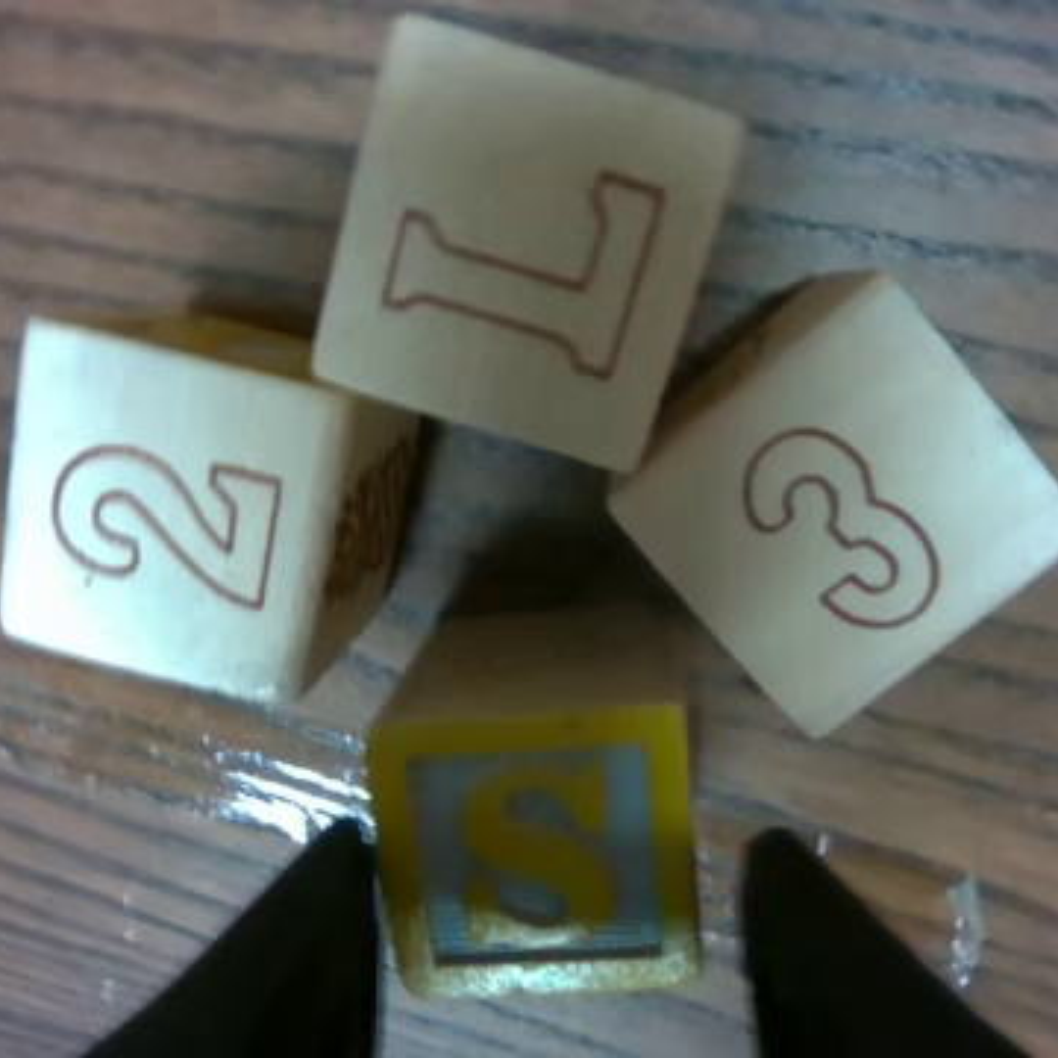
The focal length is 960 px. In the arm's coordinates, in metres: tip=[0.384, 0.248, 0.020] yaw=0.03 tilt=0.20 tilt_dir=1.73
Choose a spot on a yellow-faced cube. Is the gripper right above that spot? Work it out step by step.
Yellow-faced cube: pixel (524, 759)
Spot straight below the gripper: (583, 874)
Gap right in the picture: about -0.006 m
Gap up in the picture: about 0.015 m
Picture right, in the arm's axes = (cos(yaw), sin(yaw)) = (cos(0.03), sin(0.03)) = (1.000, 0.030)
Picture up, in the arm's axes = (-sin(yaw), cos(yaw)) = (-0.030, 1.000)
Move = gap right * picture right + gap up * picture up = -0.006 * (1.000, 0.030) + 0.015 * (-0.030, 1.000) = (-0.006, 0.015) m
Target = tip + move = (0.384, 0.248) + (-0.006, 0.015) = (0.378, 0.263) m
Distance to move = sqrt((-0.006)^2 + 0.015^2) = 0.016 m
Lined up (within 0.02 m)? 0.016 < 0.02, so yes
